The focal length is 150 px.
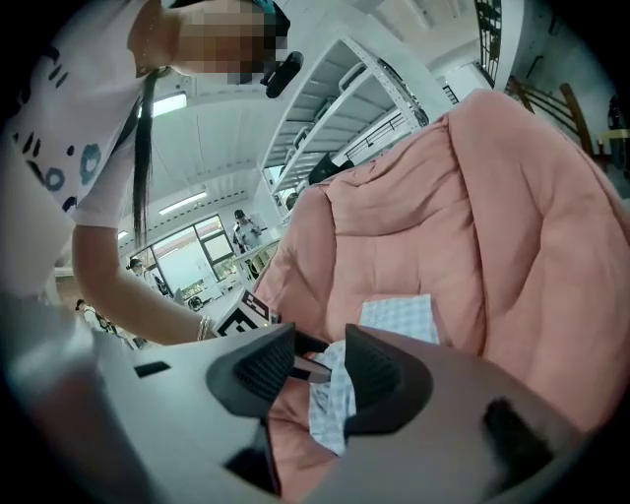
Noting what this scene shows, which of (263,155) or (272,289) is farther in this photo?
(263,155)

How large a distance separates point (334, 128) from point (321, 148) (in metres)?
0.31

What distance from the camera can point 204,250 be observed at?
4.43 m

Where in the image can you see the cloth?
(399, 318)

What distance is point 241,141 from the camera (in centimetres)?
241.0

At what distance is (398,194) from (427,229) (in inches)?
3.81

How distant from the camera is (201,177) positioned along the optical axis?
2693 millimetres

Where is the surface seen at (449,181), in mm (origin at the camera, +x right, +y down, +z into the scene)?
(248, -135, 213)

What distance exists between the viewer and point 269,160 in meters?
1.88

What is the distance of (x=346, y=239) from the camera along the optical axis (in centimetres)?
42.1

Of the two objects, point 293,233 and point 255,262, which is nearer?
point 293,233

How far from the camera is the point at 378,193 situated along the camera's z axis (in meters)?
0.32

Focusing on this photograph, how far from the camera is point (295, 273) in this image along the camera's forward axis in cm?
42.0

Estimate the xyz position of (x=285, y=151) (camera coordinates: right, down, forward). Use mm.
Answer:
(-449, -1418, 1828)

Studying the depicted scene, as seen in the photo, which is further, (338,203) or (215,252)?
(215,252)

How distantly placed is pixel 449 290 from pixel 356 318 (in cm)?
20.2

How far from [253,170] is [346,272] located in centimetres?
424.1

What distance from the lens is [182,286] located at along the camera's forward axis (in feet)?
12.81
